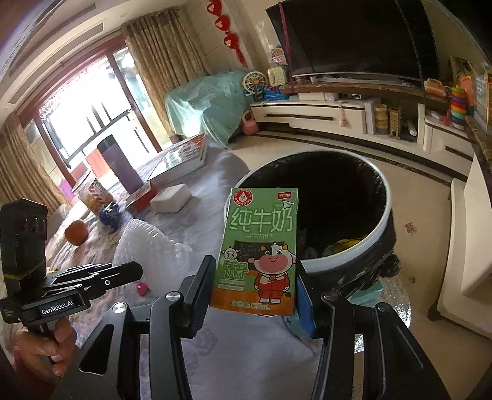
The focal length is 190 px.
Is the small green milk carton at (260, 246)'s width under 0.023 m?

No.

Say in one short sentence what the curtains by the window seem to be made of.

They seem to be made of woven fabric.

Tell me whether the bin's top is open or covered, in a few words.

Open, with no lid on

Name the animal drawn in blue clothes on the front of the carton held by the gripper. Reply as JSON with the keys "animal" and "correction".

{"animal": "cartoon cow", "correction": "The cow's clothes are red, not blue."}

